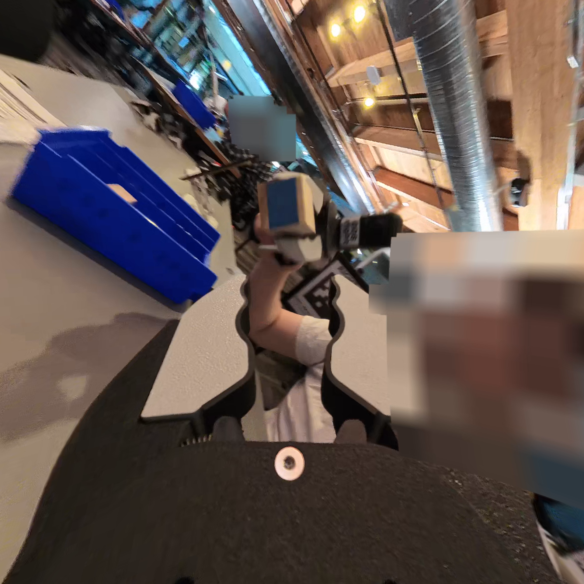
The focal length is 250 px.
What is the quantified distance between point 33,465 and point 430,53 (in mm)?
3060

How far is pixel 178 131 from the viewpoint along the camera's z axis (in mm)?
1433

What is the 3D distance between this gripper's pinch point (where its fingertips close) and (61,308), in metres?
0.301

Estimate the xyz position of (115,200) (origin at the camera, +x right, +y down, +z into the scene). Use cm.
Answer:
(-24.5, -12.7, 34.1)

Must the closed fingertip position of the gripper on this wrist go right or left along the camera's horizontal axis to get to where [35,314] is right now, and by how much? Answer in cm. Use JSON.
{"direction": "left", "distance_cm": 26.9}

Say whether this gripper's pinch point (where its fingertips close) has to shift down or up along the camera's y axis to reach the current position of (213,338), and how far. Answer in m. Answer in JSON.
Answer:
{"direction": "down", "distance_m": 0.024}

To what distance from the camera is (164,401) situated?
0.211ft

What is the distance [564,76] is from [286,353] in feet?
9.493

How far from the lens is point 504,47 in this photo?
6.495 ft

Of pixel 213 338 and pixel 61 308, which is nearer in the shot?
pixel 213 338

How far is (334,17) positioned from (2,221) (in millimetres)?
5832

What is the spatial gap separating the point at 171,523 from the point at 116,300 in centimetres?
39.0

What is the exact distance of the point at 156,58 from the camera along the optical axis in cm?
499.4

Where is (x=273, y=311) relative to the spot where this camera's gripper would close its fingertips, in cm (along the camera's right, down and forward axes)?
(-3.8, 4.9, 37.9)

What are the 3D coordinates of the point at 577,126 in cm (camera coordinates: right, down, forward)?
(242.6, -140.9, 208.0)

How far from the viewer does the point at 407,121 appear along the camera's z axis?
4274 mm

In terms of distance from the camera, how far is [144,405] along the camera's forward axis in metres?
0.063

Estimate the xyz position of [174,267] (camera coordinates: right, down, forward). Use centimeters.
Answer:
(-19.9, -4.1, 41.4)

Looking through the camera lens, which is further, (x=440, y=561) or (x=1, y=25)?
(x=1, y=25)

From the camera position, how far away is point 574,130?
2.058 m

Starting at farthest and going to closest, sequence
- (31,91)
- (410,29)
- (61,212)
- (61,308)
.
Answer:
(410,29) > (31,91) > (61,212) > (61,308)

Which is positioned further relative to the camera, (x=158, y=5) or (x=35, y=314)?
(x=158, y=5)

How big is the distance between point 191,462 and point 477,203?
3.705 m

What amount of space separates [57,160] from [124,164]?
20.2 centimetres

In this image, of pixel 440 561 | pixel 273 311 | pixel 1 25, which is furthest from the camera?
pixel 1 25

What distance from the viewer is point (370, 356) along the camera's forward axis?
0.079m

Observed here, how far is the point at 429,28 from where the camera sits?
186.0cm
